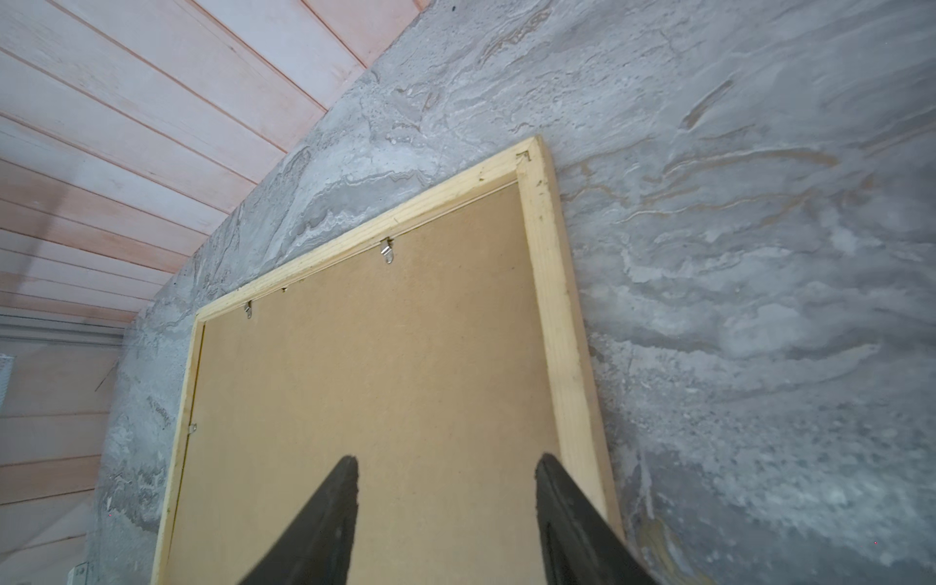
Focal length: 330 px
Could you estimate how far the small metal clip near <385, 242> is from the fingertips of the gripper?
I estimate 166 millimetres.

